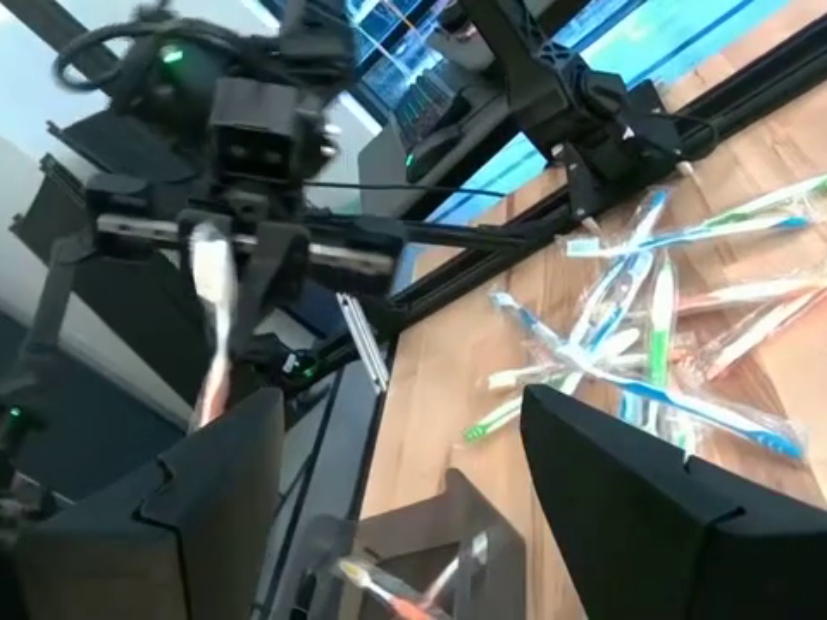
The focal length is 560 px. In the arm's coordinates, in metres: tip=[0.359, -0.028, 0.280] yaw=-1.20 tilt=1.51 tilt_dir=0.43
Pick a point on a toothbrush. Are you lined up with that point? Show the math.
Toothbrush: at (721, 415)
Going straight down, the gripper lands: below the picture
Gap right in the picture ≈ 0.054 m
Gap up in the picture ≈ 0.201 m
Picture right, in the arm's axes = (cos(yaw), sin(yaw)) = (cos(-1.20), sin(-1.20)) = (0.362, -0.932)
Picture up, in the arm's axes = (-sin(yaw), cos(yaw)) = (0.932, 0.362)
Move = gap right × picture right + gap up × picture up = 0.054 × (0.362, -0.932) + 0.201 × (0.932, 0.362) = (0.207, 0.022) m
Goal = tip + move = (0.359, -0.028) + (0.207, 0.022) = (0.566, -0.006) m
Length of the move = √(0.207² + 0.022²) = 0.208 m
Lined up (within 0.02 m)? 0.208 ≥ 0.02, so no
